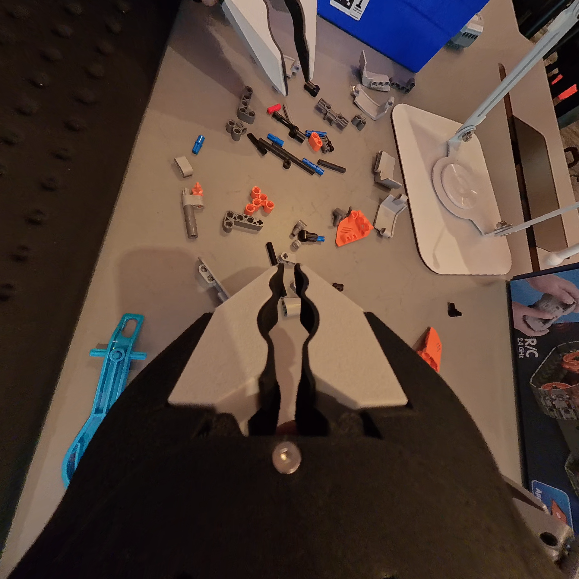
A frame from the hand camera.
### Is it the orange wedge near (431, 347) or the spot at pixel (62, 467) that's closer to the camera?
The spot at pixel (62, 467).

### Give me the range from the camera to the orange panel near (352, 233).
Approx. 23.2 cm.

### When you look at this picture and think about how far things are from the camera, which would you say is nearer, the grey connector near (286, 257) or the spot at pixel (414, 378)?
The spot at pixel (414, 378).

